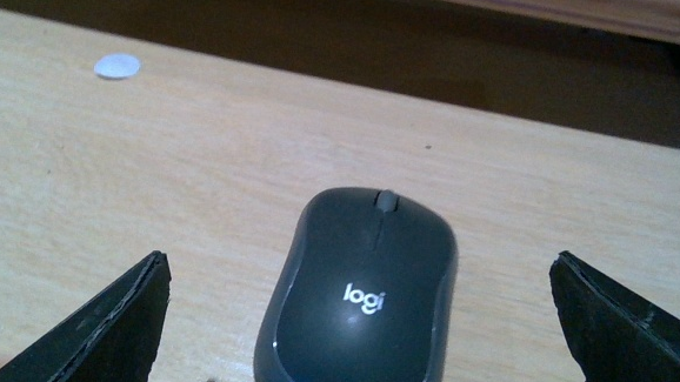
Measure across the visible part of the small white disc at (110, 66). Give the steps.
True size ≈ 2.5 cm
Opposite edges: (94, 66), (140, 66)
Size in the image = 140 − 94 = 46 px
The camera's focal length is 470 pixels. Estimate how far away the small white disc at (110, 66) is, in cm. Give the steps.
Depth = focal length × true size ÷ size in the image = 470 × 2.5 ÷ 46 = 25.5 cm
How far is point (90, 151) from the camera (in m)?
0.218
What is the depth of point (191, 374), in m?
0.151
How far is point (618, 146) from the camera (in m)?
0.243
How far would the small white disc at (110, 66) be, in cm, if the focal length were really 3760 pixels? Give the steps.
Depth = focal length × true size ÷ size in the image = 3760 × 2.5 ÷ 46 = 204.3 cm
